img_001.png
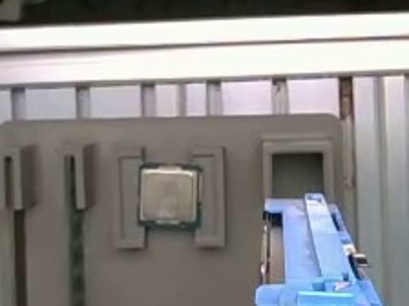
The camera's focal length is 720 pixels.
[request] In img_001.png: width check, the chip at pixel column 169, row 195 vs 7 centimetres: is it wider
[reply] no
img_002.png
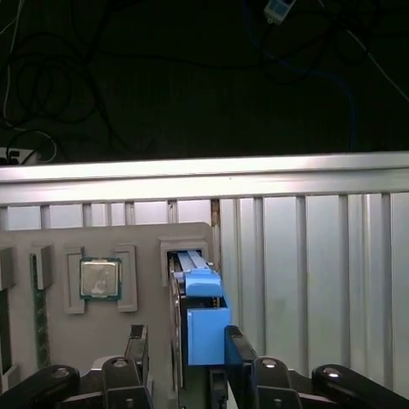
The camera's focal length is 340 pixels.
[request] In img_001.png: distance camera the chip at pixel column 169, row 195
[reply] 41.8 centimetres
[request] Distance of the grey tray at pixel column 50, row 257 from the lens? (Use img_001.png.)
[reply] 42.8 centimetres
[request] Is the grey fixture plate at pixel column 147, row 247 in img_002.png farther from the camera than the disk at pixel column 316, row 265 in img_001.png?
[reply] yes
